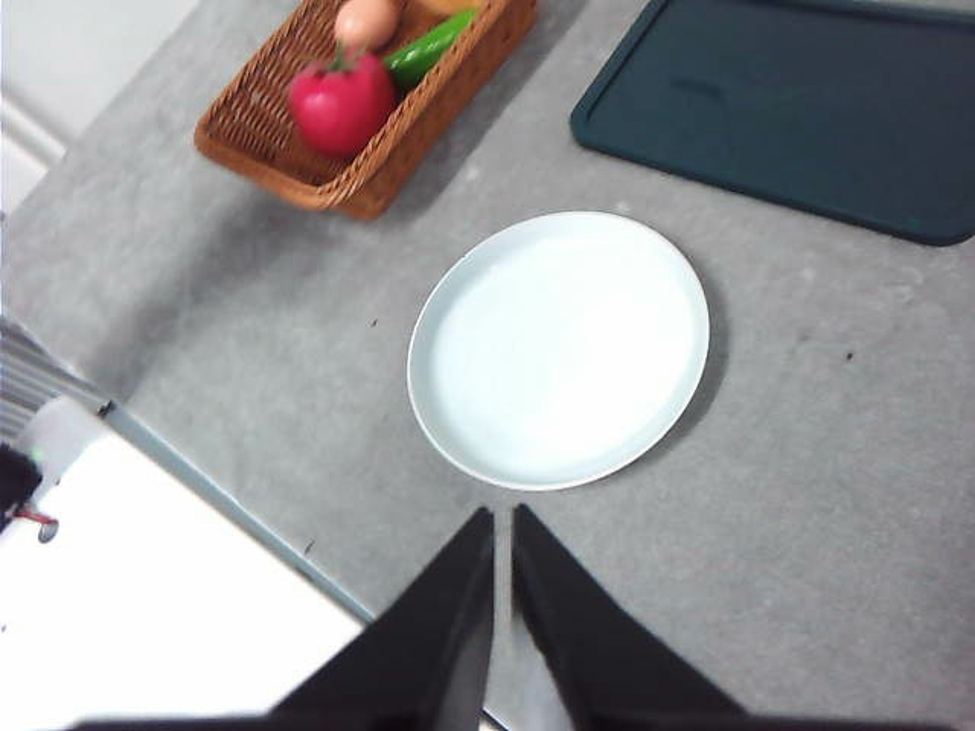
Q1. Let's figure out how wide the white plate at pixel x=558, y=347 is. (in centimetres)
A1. Roughly 18.6 centimetres.

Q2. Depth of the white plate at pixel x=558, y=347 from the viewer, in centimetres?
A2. Roughly 42.3 centimetres.

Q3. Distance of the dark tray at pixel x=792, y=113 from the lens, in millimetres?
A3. Roughly 437 millimetres.

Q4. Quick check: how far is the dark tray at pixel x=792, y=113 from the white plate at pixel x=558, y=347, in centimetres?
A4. Roughly 21.1 centimetres.

